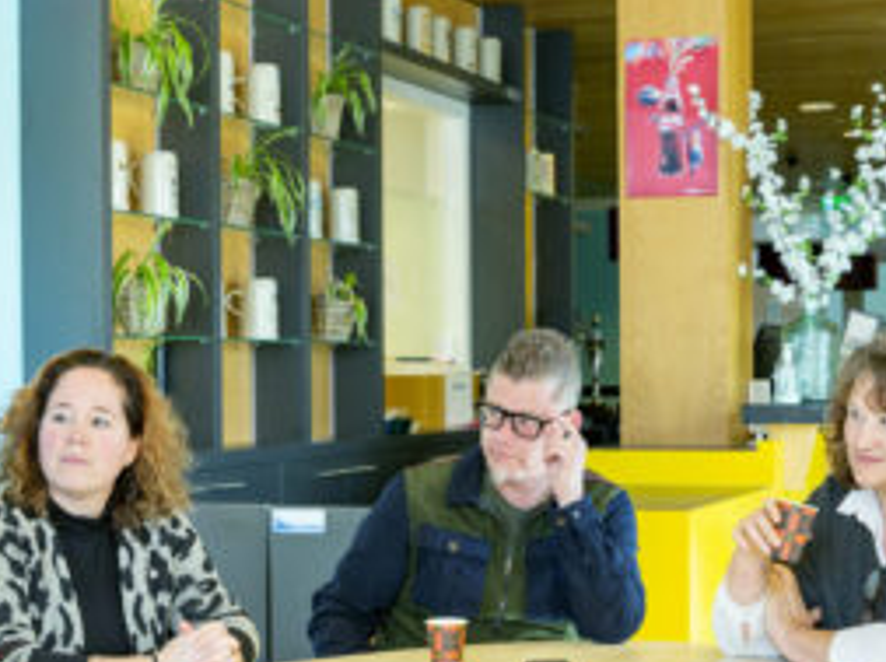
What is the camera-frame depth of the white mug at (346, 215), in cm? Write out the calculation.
Edges: (344, 186), (344, 244)
Physical size parallel to the image plane ≈ 21.5 cm
Apparent size = 244 - 186 = 58 px
Focal length ≈ 1770 px
Distance from the camera = focal length · physical size / apparent size = 1770 · 21.5 / 58 = 656.1 cm
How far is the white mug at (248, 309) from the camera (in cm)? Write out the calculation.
Edges: (252, 276), (252, 342)
Physical size parallel to the image plane ≈ 22.7 cm
Apparent size = 342 - 276 = 66 px
Distance from the camera = focal length · physical size / apparent size = 1770 · 22.7 / 66 = 608.8 cm
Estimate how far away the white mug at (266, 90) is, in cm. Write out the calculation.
Edges: (264, 62), (264, 125)
Physical size parallel to the image plane ≈ 21.4 cm
Apparent size = 125 - 62 = 63 px
Distance from the camera = focal length · physical size / apparent size = 1770 · 21.4 / 63 = 601.2 cm
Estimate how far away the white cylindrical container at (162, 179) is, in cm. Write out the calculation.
Edges: (160, 149), (160, 218)
Physical size parallel to the image plane ≈ 21.3 cm
Apparent size = 218 - 149 = 69 px
Distance from the camera = focal length · physical size / apparent size = 1770 · 21.3 / 69 = 546.4 cm
